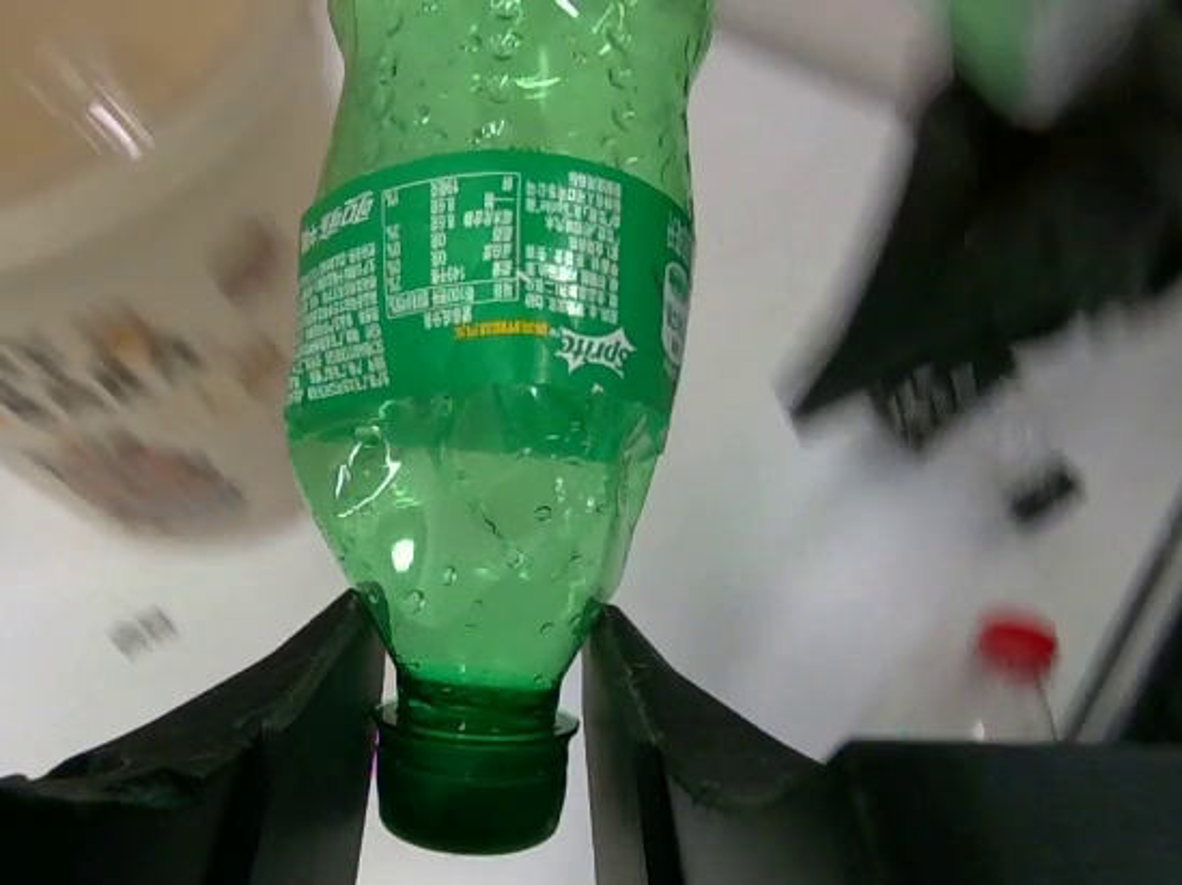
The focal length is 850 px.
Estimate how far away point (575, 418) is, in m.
0.111
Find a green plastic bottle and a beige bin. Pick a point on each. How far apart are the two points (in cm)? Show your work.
Green plastic bottle: at (496, 347), depth ~ 10.7 cm
Beige bin: at (24, 259), depth ~ 24.1 cm
Offset across the image ~ 14.9 cm
Depth offset = 24.1 - 10.7 = 13.4 cm
Straight-line distance = sqrt(offset across the image**2 + depth offset**2) = sqrt(14.9**2 + 13.4**2) = 20.0 cm
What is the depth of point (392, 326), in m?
0.111
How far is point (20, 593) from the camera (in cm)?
44.5
